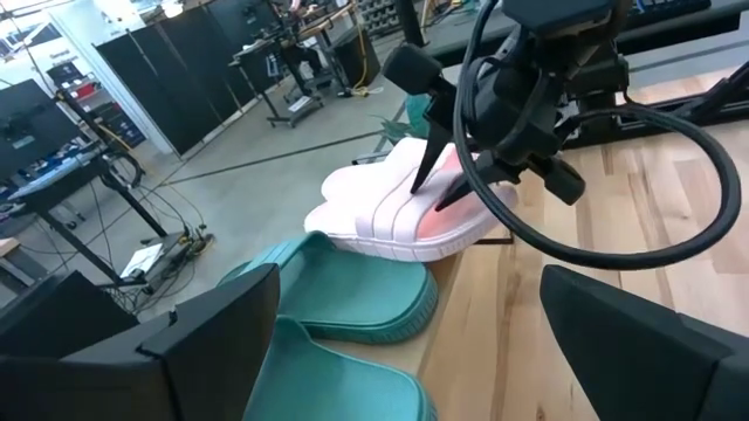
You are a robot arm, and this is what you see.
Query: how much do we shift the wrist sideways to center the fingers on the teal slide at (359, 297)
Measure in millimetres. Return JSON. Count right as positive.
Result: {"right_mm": -27}
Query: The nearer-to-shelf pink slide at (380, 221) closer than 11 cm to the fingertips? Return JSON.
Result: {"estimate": false}
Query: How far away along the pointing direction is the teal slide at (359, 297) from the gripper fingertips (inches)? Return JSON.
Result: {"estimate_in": 7.8}
